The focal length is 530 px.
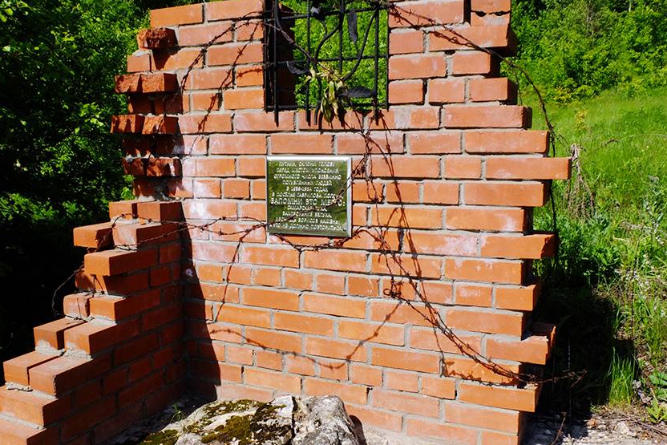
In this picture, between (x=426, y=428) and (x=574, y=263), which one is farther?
(x=574, y=263)

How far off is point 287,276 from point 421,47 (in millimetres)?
1303

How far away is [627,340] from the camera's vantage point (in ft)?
11.2

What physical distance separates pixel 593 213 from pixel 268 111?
357cm

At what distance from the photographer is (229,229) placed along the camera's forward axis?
2.88 m

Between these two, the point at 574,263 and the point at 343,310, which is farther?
the point at 574,263

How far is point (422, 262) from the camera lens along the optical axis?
2492 millimetres

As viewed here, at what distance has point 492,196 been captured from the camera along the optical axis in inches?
91.8

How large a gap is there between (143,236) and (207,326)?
0.65 meters

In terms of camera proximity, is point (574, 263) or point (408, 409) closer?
point (408, 409)

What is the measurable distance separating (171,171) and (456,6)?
171 centimetres

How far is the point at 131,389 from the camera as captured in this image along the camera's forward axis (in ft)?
8.88

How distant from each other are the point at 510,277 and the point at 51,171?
366cm

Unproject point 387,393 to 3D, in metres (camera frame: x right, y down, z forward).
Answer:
(0.27, 0.84, 2.64)

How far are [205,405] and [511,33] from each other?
239cm

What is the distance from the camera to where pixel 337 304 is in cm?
268

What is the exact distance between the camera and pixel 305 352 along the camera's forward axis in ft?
9.15

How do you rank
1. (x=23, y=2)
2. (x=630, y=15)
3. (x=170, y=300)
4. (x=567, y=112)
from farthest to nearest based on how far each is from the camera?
(x=630, y=15), (x=567, y=112), (x=23, y=2), (x=170, y=300)

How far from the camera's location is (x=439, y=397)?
254cm

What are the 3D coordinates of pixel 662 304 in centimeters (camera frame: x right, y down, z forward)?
(211, 52, 348)

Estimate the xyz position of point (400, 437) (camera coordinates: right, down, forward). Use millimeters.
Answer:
(325, 1049, 2626)

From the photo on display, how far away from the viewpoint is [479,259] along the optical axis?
2387mm

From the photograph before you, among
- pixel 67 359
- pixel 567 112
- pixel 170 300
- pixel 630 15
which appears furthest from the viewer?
pixel 630 15
